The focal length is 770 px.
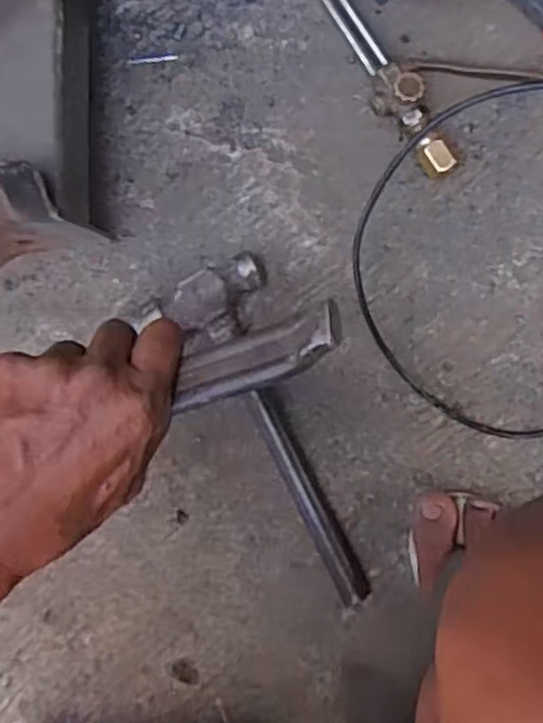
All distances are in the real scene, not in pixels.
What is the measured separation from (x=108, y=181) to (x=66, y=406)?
1.091ft

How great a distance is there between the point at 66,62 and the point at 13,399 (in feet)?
1.009

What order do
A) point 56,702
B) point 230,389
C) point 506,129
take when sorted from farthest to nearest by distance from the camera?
point 56,702 > point 506,129 > point 230,389

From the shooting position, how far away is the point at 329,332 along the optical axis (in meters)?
0.313

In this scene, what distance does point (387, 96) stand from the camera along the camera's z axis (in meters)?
0.559

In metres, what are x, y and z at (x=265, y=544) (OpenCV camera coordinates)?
(-0.002, 0.137, 0.613)

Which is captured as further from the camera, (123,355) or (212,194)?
(212,194)

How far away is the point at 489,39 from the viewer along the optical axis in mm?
568

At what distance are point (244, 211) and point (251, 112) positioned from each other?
0.264 feet

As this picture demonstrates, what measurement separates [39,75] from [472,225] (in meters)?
0.334

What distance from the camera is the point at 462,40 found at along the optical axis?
57.1 centimetres

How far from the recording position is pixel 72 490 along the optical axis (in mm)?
336

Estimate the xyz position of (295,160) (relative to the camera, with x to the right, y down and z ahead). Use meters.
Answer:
(0.020, -0.162, 0.594)

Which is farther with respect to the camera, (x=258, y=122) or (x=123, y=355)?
(x=258, y=122)

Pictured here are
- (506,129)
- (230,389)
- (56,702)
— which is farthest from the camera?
(56,702)

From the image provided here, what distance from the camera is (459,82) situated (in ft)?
1.894

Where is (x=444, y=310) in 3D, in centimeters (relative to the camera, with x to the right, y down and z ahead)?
(13.5, -4.1, 58.5)

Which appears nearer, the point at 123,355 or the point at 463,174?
the point at 123,355

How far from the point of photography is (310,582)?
1.977 feet

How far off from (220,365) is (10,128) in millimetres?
292

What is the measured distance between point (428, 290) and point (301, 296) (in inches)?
3.92

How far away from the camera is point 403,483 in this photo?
0.595 meters

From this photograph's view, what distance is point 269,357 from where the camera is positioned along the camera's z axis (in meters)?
0.340
